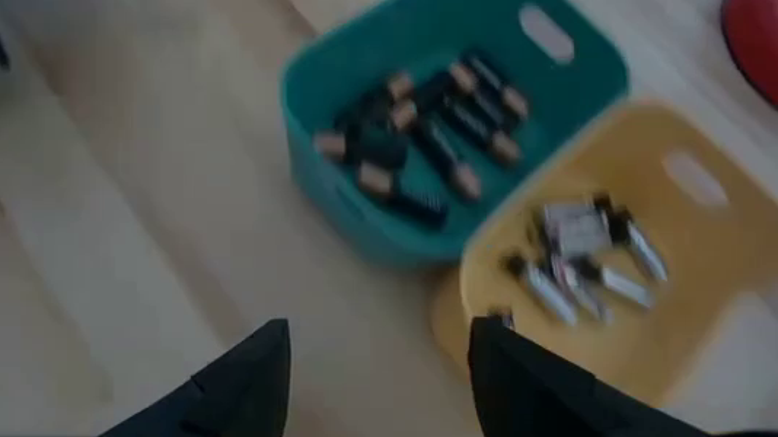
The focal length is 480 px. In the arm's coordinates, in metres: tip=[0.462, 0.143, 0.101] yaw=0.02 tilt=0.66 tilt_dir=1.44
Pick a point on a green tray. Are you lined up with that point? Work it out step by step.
Green tray: at (442, 120)
Going straight down, the gripper lands at: (323, 365)
Offset right in the image ≈ 0.064 m
Offset up in the image ≈ 0.131 m
Image right, in the arm's axes = (cos(yaw), sin(yaw)) = (cos(0.02), sin(0.02)) = (1.000, 0.020)
Image up, in the arm's axes = (-sin(yaw), cos(yaw)) = (-0.020, 1.000)
Move = offset right × image right + offset up × image up = 0.064 × (1.000, 0.020) + 0.131 × (-0.020, 1.000) = (0.061, 0.132) m
Goal = tip + move = (0.462, 0.143) + (0.061, 0.132) = (0.523, 0.275) m
Distance to move = √(0.061² + 0.132²) = 0.145 m
Lined up (within 0.02 m)? 0.145 ≥ 0.02, so no
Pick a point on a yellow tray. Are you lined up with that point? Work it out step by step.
Yellow tray: at (673, 303)
Going straight down, the gripper lands at: (323, 365)
Offset right in the image ≈ 0.178 m
Offset up in the image ≈ 0.031 m
Image right, in the arm's axes = (cos(yaw), sin(yaw)) = (cos(0.02), sin(0.02)) = (1.000, 0.020)
Image up, in the arm's axes = (-sin(yaw), cos(yaw)) = (-0.020, 1.000)
Move = offset right × image right + offset up × image up = 0.178 × (1.000, 0.020) + 0.031 × (-0.020, 1.000) = (0.177, 0.035) m
Goal = tip + move = (0.462, 0.143) + (0.177, 0.035) = (0.639, 0.178) m
Distance to move = √(0.177² + 0.035²) = 0.180 m
Lined up (within 0.02 m)? 0.180 ≥ 0.02, so no
